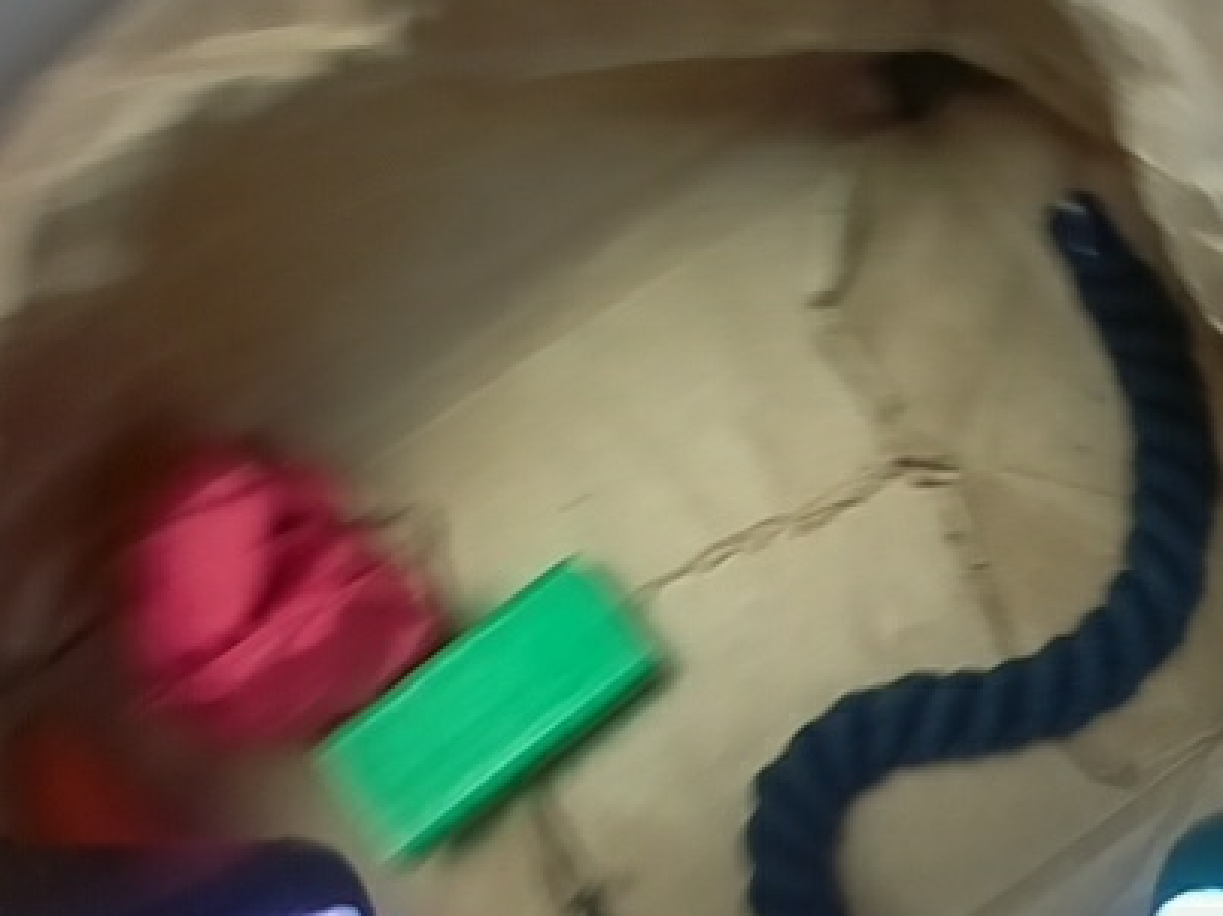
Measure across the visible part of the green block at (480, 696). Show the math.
Physical span ≈ 3.1 cm
Endpoints: (444, 650), (539, 772)
Apparent span = √((539 − 444)² + (772 − 650)²) = 155 px
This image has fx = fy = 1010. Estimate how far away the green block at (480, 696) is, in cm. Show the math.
Depth = focal length × physical span ÷ apparent span = 1010 × 3.1 ÷ 155 = 20.2 cm
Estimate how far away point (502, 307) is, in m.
0.229
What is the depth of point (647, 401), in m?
0.227
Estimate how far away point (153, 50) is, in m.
0.135
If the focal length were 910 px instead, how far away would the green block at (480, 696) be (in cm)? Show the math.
Depth = focal length × physical span ÷ apparent span = 910 × 3.1 ÷ 155 = 18.2 cm
